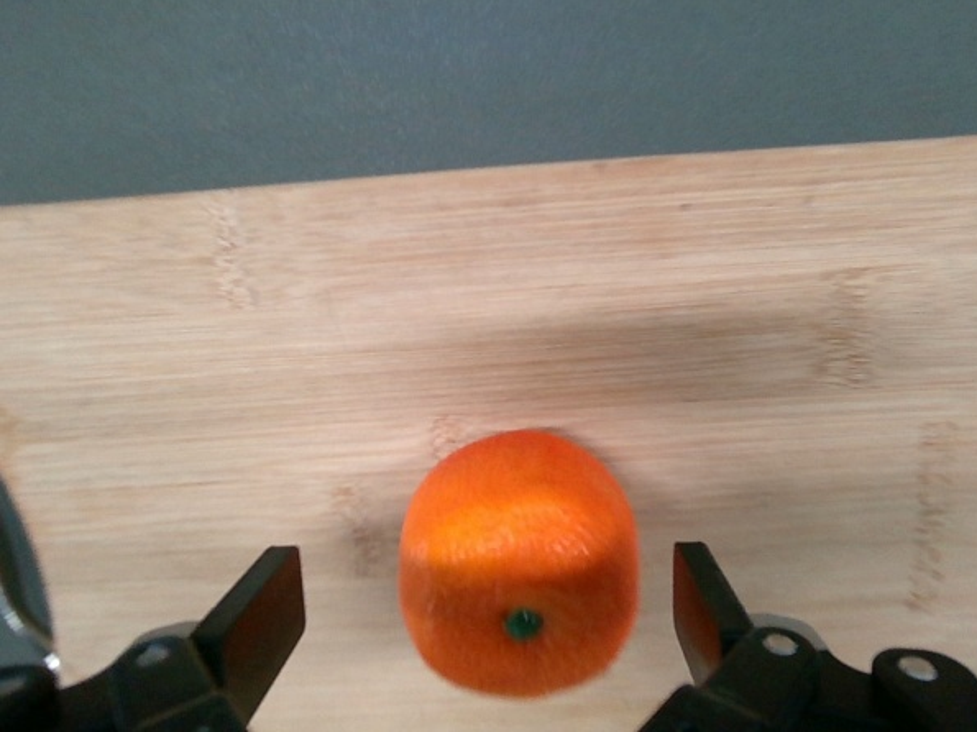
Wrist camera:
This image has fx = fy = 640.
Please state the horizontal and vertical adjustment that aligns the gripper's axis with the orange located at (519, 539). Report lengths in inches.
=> Right by 0.3 in / up by 0.6 in.
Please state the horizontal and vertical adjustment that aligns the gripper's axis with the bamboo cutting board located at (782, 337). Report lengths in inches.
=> Right by 3.4 in / up by 2.4 in.
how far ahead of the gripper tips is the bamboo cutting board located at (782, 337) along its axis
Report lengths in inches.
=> Approx. 1.3 in.
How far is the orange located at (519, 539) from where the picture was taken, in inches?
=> Approx. 6.0 in.
